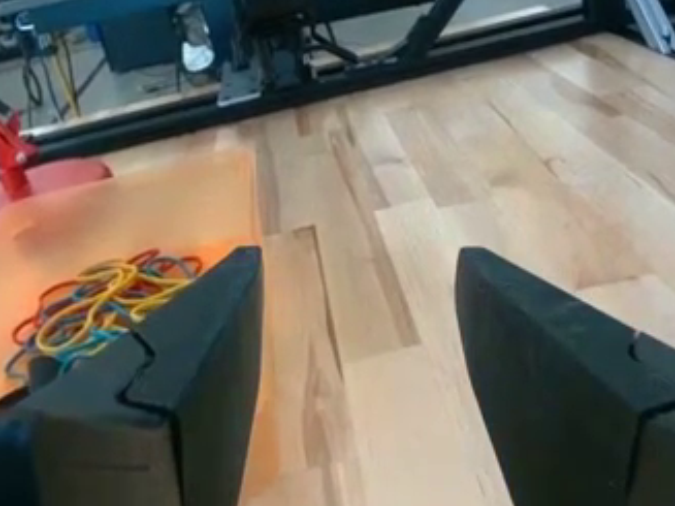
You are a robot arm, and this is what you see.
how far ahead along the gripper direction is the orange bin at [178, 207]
0.299m forward.
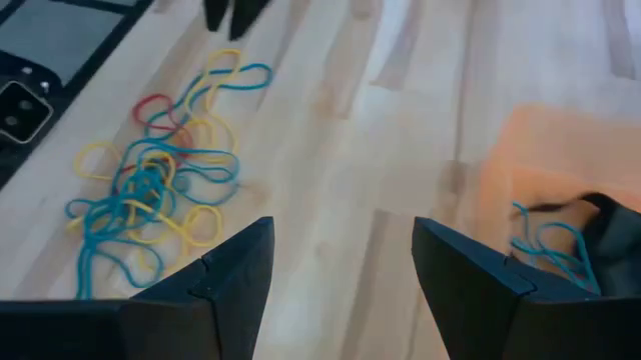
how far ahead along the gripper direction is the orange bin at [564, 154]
0.154m forward.
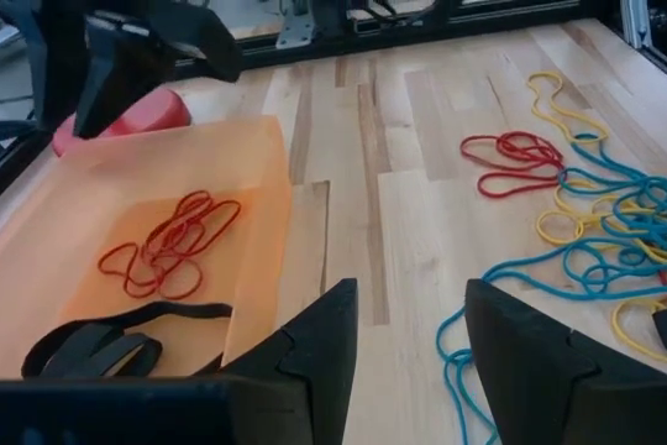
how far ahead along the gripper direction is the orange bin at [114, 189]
0.258m forward.
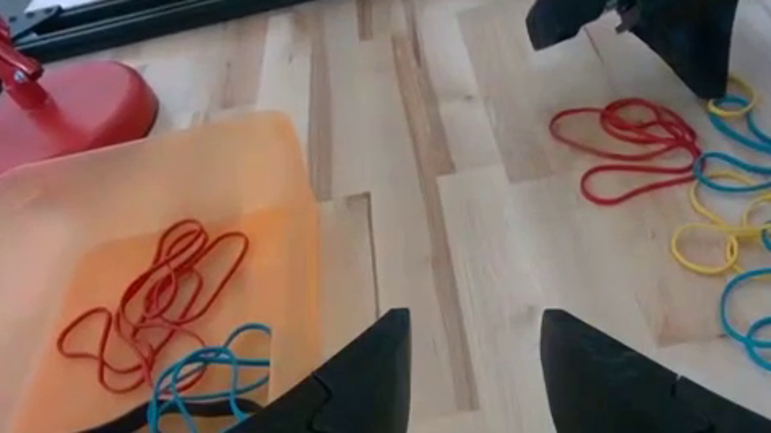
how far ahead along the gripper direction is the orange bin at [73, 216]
0.222m forward.
